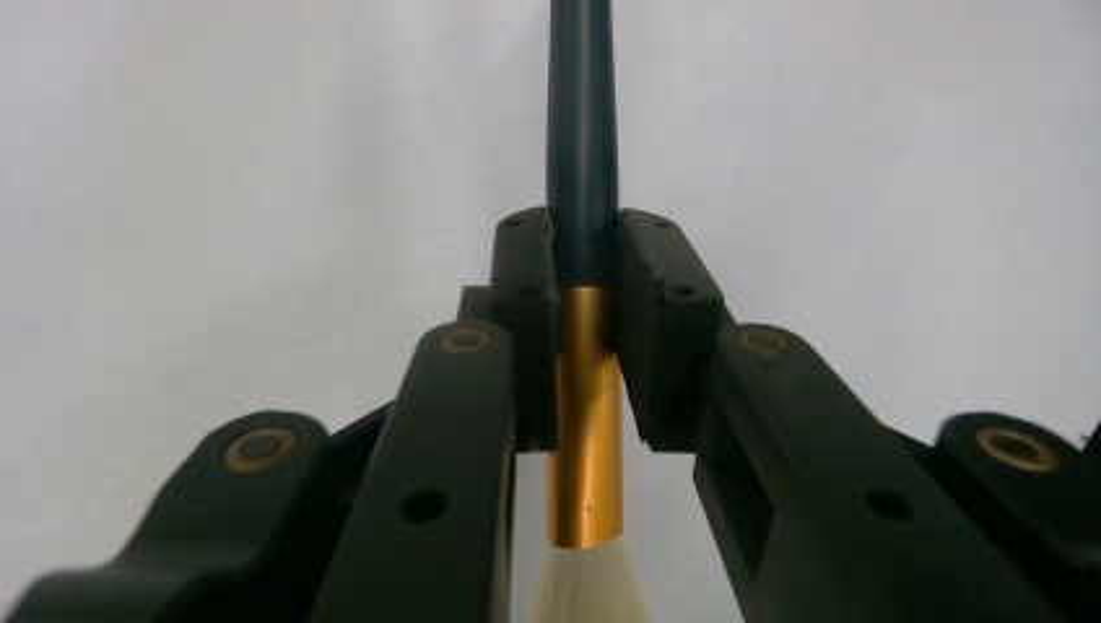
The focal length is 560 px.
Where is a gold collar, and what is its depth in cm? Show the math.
Pixel: (582, 429)
Edge pixels: (585, 286), (585, 549)
Apparent size = 549 − 286 = 263 px
Real size ≈ 4.9 cm
Distance from the camera = focal length × real size / apparent size = 560 × 4.9 / 263 = 10.4 cm
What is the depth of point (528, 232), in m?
0.105
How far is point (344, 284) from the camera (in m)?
0.150
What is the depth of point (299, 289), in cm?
14.8
